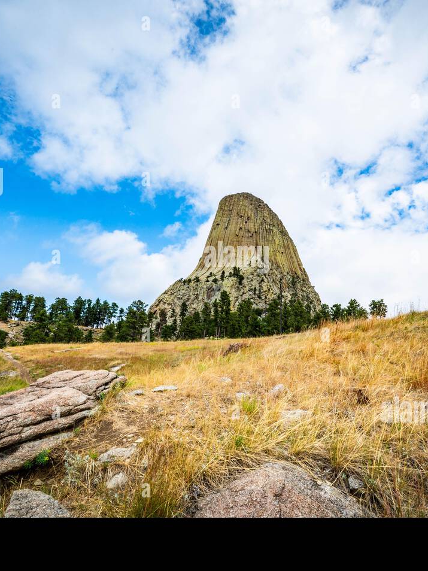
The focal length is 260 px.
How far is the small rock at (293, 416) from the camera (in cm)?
343.2
